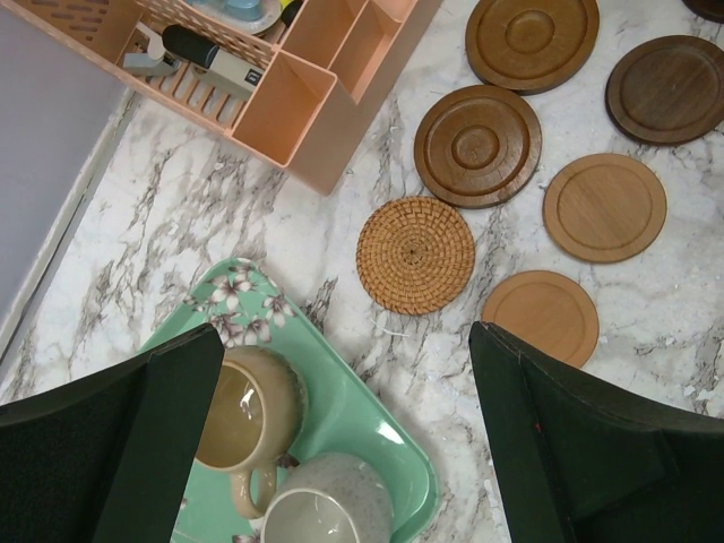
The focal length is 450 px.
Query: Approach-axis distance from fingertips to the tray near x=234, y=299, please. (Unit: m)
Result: 0.190
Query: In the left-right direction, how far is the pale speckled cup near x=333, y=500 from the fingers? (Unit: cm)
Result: left 1.6
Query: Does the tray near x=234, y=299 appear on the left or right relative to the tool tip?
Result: left
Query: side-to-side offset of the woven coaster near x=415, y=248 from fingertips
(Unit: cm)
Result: right 5.3
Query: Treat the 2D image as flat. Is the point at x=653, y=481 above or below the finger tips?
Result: Below.
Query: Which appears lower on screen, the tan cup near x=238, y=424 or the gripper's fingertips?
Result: The tan cup near x=238, y=424.
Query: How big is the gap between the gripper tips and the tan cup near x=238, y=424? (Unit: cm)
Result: 30.0
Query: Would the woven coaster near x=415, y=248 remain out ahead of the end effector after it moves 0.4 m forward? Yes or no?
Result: No.
